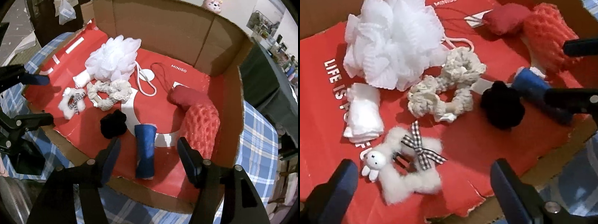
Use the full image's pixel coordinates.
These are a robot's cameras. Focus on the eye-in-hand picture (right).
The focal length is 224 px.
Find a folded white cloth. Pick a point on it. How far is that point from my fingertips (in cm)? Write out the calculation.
Where the fingertips would meet: at (422, 162), depth ≈ 13.1 cm
Folded white cloth: at (364, 117), depth ≈ 17.9 cm
Forward = object depth - fingertip depth = 17.9 - 13.1 = 4.8 cm
Right of the fingertips ≈ -4.8 cm
Down from the fingertips ≈ -2.4 cm
Distance = sqrt(forward^2 + right^2 + down^2) = sqrt(4.8^2 + (-4.8)^2 + (-2.4)^2) = 7.2 cm
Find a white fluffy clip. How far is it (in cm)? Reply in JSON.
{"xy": [408, 179], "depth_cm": 16.2}
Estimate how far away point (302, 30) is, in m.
0.236
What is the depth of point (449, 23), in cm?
26.6
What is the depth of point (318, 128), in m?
0.189
